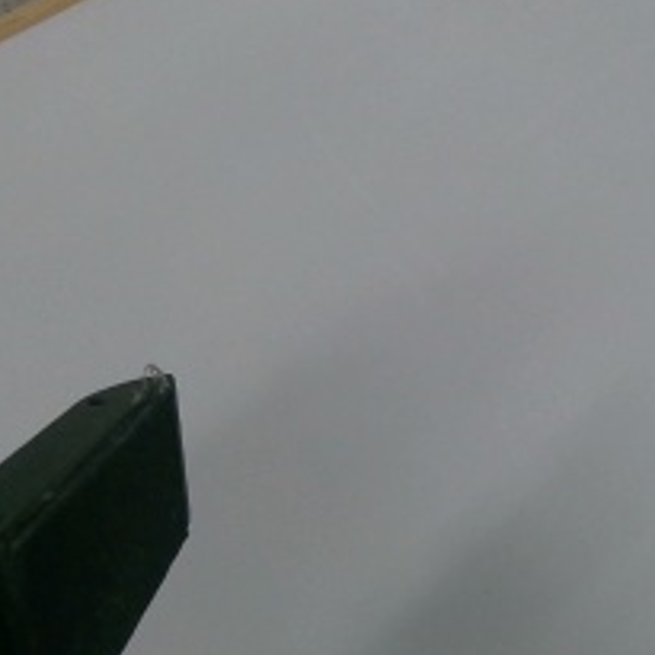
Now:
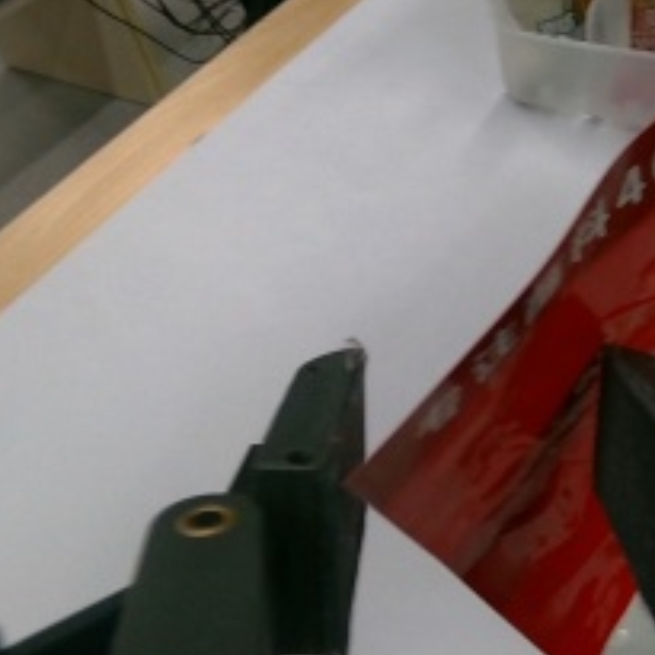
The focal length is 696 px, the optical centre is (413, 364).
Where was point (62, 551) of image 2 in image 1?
[313, 34]
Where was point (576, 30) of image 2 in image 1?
out of view
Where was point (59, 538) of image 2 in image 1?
[312, 27]
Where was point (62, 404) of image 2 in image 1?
out of view
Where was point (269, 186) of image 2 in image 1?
out of view
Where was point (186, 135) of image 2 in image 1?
out of view
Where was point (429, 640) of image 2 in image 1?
[645, 120]
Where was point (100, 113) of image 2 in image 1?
out of view
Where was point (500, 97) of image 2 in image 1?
out of view
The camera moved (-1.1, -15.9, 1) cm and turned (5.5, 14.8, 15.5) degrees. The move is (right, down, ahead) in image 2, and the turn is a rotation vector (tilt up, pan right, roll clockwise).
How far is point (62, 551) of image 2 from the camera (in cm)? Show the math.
Match in image 1: (313, 34)
Lens distortion: small
Without the rotation = (313, 34) rotated by (-5.5, -14.8, -15.5) degrees = (45, 152)
Shift in y = 152 - 551 = -399 px
Pixels from centre = 152 - 364 = -212 px
Depth = (focal length * move down - pixels from centre * move ahead) / shift = (696 * (-15.9) - (-212) * 1) / (-399) = (-11066.4 - (-212)) / (-399) = -10854.4 / (-399) = 27.2 cm
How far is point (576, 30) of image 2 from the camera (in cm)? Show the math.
Match in image 1: out of view, so can't triangulate
Estimated depth: about 37.6 cm
